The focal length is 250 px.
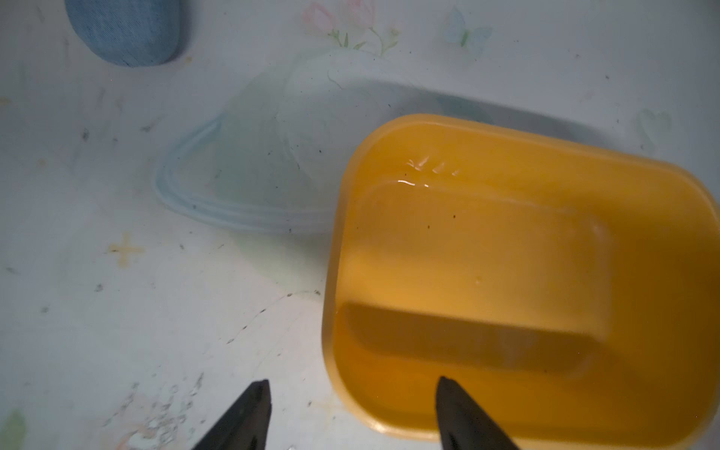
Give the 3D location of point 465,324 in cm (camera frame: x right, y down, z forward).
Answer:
(9.1, 6.5, 20.4)

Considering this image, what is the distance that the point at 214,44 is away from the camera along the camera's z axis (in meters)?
0.20

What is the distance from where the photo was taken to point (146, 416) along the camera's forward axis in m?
0.18

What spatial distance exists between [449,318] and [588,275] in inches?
5.16

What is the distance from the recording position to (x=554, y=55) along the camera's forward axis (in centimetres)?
23.1

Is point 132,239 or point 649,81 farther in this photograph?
point 649,81

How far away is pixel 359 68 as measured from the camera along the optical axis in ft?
0.69

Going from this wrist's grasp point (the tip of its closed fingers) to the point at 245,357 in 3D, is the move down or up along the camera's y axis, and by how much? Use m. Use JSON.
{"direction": "down", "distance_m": 0.031}

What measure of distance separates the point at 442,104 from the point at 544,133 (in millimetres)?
97

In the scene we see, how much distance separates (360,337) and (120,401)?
0.17 metres

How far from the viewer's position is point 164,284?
18.4 centimetres

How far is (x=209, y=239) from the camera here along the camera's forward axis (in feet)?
0.62

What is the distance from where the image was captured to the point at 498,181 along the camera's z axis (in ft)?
0.65

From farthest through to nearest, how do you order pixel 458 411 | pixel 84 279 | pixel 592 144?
pixel 592 144
pixel 84 279
pixel 458 411

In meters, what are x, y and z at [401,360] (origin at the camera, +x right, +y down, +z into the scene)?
(0.038, 0.088, 0.195)

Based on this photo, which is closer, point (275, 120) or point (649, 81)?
point (275, 120)

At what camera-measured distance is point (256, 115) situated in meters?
0.20

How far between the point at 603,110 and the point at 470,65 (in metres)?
0.13

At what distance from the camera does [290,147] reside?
0.20 m

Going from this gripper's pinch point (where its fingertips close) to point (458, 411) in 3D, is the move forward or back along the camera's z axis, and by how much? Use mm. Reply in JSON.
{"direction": "back", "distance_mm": 22}

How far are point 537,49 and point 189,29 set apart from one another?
29.7 cm

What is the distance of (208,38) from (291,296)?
0.653 ft

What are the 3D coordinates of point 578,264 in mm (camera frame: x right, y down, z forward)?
(196, 20, 217)

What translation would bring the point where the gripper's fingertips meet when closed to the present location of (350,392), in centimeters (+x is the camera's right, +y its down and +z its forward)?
(-0.1, 2.5, 3.9)

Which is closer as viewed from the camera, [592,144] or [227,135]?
[227,135]

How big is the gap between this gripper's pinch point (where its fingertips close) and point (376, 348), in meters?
0.10

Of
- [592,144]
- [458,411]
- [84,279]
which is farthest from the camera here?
[592,144]
